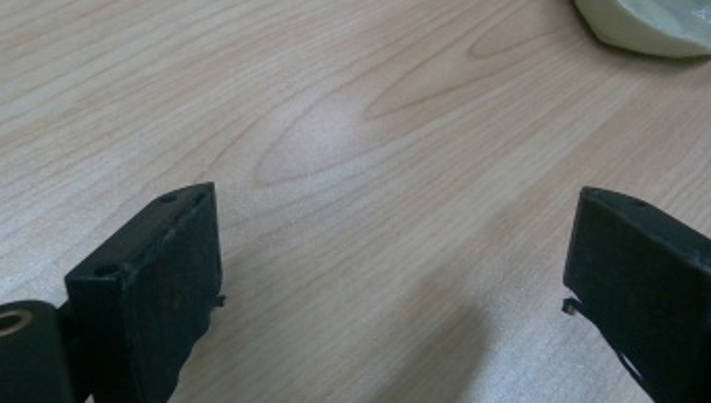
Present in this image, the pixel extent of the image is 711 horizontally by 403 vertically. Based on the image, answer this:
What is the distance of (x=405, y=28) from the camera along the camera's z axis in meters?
0.16

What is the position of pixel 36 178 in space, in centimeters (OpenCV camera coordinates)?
(-7.7, -0.6, 10.8)

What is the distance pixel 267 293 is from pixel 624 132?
0.13m

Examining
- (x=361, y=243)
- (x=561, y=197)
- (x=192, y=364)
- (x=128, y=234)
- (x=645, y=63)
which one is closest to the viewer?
(x=128, y=234)

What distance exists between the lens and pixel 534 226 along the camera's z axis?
0.13 metres

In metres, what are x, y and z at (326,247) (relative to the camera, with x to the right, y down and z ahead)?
(-0.007, 0.012, 0.115)

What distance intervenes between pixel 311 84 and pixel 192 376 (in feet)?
0.28

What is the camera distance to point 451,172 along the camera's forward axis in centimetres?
13.3

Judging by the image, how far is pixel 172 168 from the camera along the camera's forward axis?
4.57 inches

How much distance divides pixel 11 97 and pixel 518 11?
170mm

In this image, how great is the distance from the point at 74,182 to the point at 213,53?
0.179 ft

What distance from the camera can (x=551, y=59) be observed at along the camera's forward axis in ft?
0.54

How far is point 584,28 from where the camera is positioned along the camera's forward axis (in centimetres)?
17.8

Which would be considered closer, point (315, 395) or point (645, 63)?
point (315, 395)

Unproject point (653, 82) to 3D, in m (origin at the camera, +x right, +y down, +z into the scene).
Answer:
(0.114, -0.045, 0.171)

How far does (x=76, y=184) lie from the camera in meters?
0.11

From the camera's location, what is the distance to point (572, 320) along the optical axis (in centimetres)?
11.9

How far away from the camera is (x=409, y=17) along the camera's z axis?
161 millimetres

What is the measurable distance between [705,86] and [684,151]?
0.04 metres

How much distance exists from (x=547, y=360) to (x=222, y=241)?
0.281ft

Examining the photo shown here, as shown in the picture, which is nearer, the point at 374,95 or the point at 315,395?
the point at 315,395

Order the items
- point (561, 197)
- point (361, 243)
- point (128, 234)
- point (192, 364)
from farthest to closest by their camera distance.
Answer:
1. point (561, 197)
2. point (361, 243)
3. point (192, 364)
4. point (128, 234)

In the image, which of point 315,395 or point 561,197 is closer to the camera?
point 315,395
